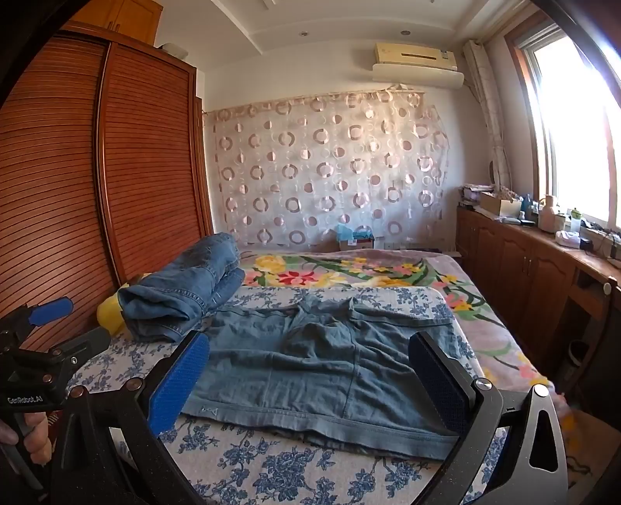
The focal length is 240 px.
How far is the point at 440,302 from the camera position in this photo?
0.41m

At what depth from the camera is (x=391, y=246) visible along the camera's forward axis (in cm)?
218.9

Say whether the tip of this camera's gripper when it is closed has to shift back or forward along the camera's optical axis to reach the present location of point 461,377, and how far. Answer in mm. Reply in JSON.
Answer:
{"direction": "back", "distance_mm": 63}

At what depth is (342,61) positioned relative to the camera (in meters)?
1.69

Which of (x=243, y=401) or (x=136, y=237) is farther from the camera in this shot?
(x=136, y=237)

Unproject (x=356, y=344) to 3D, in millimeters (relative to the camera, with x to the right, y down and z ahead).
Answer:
(70, 109, 325)

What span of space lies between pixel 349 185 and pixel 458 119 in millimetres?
1342

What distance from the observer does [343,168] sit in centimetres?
207.0

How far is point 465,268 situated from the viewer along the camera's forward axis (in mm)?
1840

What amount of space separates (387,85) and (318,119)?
764mm

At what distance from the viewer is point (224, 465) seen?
163 millimetres

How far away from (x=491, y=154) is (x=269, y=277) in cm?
230.9

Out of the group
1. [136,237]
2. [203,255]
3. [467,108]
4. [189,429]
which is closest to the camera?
[189,429]

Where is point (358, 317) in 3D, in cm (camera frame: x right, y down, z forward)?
(8.4, 8.3, 38.8)

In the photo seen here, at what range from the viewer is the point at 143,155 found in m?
0.91

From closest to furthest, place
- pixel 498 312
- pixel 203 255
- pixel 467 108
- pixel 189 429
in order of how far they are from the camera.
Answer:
pixel 189 429
pixel 203 255
pixel 498 312
pixel 467 108

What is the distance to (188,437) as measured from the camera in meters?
0.19

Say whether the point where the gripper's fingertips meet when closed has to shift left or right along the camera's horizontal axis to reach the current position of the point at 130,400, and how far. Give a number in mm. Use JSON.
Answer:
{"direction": "left", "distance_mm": 56}

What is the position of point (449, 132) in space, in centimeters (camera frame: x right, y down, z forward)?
(133.8, -127.3, 173.1)

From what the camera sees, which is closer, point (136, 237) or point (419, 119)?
point (136, 237)

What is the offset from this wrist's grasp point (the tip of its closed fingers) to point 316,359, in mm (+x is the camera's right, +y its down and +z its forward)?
(12, 85, 175)

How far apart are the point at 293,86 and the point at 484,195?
6.576 ft

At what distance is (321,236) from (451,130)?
168.8cm

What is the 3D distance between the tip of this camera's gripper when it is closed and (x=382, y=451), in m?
0.15

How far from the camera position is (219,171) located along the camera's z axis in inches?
89.92

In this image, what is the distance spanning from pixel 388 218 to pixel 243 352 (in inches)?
82.04

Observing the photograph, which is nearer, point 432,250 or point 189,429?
point 189,429
